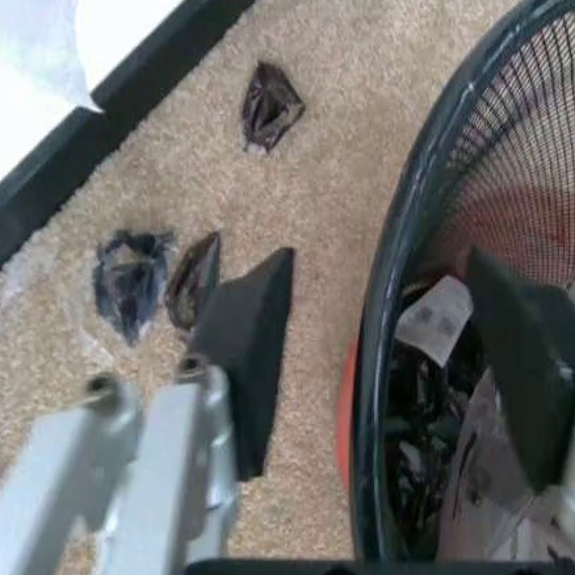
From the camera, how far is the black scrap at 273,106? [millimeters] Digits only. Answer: 379
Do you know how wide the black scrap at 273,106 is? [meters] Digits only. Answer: 0.049
